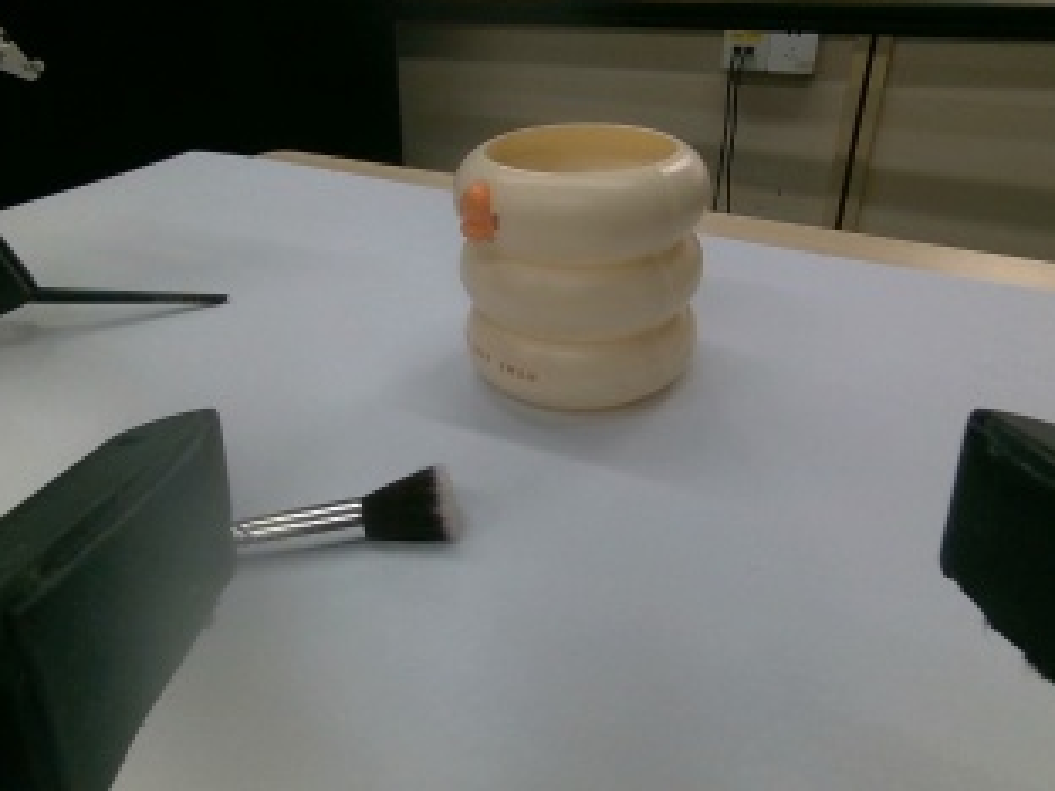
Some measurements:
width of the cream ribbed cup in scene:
9.5 centimeters
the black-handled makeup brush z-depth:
24.1 centimeters
